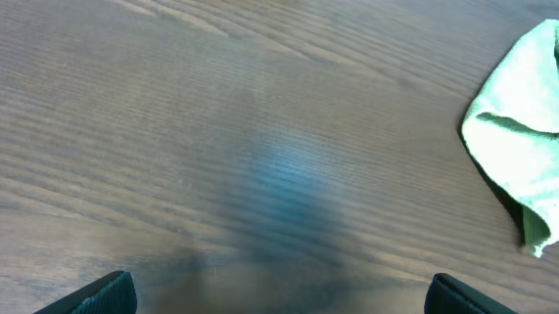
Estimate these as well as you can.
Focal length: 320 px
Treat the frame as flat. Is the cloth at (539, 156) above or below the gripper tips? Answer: above
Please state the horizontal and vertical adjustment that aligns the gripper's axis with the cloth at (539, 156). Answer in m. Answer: right 0.241; down 0.038
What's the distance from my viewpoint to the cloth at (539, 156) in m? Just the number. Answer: 0.289
